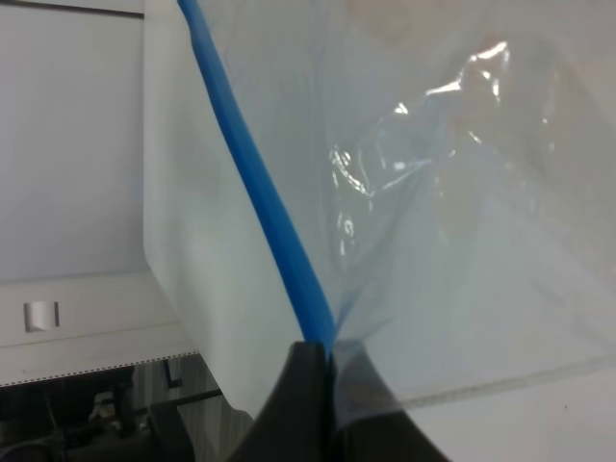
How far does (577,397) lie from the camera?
98 millimetres

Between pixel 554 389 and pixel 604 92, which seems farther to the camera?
pixel 604 92

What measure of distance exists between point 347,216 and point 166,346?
49.82 inches

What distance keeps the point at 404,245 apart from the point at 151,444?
1.329ft

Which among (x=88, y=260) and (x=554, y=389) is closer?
(x=554, y=389)

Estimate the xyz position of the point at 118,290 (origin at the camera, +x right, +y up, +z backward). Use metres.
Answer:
(-0.434, -0.129, -1.353)

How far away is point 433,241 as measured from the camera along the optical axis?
298 mm

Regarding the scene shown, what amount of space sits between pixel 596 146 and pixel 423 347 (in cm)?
13.2

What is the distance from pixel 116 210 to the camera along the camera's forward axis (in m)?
0.869

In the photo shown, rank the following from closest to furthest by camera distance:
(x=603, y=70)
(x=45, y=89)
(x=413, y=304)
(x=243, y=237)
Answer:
(x=603, y=70), (x=413, y=304), (x=243, y=237), (x=45, y=89)

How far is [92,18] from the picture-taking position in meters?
0.714

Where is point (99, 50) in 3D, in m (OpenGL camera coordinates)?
(-0.259, 0.231, -0.735)

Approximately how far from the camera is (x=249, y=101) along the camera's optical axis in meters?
0.464

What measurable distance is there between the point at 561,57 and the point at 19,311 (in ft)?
4.226

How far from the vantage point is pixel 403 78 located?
1.030 feet

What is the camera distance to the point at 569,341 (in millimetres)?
234

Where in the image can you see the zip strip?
(261, 192)

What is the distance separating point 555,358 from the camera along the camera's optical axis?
10.6 cm
